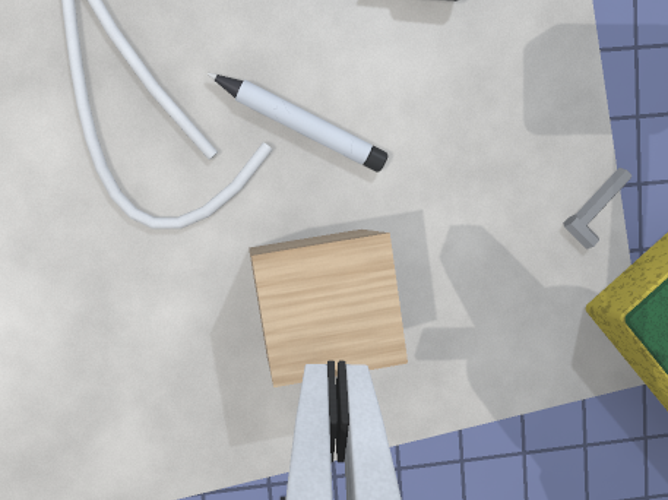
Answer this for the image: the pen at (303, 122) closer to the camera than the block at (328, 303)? no
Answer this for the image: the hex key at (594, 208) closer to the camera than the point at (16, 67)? no
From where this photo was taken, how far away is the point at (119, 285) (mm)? around 286 mm
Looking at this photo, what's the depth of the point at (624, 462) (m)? around 0.338 m
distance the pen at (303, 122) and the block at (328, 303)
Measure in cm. around 9.3 cm
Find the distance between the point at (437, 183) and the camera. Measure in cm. around 31.0 cm
